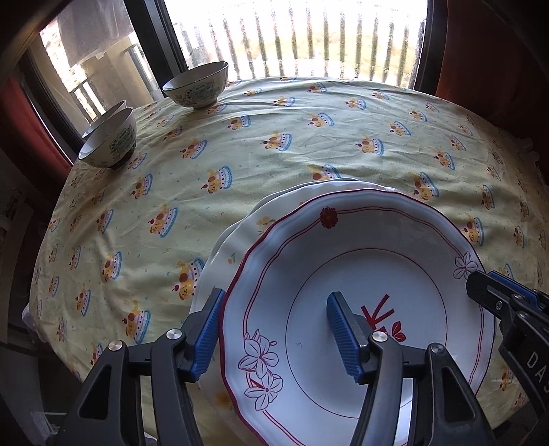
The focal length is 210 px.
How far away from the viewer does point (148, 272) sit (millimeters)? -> 184 millimeters
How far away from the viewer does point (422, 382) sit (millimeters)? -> 53 millimeters
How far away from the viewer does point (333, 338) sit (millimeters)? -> 115 millimeters
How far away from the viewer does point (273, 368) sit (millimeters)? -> 98 millimeters
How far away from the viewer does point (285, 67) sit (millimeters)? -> 1481 millimeters
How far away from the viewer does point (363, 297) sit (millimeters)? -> 124 millimeters
